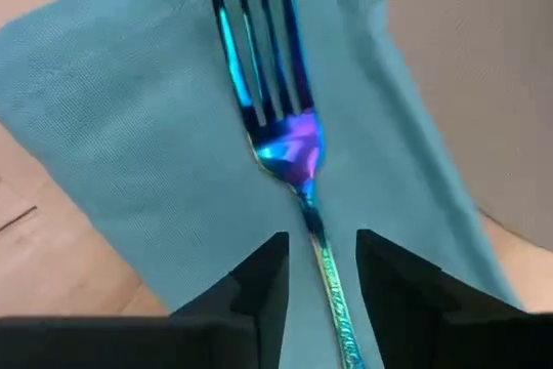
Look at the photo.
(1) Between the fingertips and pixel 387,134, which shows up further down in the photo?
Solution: In the photo, the fingertips appear further down.
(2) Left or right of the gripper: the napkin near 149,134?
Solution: Left, I think.
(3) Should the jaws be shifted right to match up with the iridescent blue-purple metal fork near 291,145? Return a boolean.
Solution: False
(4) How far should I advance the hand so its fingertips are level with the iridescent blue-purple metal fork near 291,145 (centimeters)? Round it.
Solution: About 2 cm, forward only.
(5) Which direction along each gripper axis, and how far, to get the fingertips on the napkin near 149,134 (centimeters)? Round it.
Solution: It's 6 cm left, 3 cm up and 2 cm forward.
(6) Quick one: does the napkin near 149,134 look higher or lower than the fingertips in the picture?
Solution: The napkin near 149,134 is higher in the picture.
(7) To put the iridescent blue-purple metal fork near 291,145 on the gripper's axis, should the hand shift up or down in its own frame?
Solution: Move the gripper up.
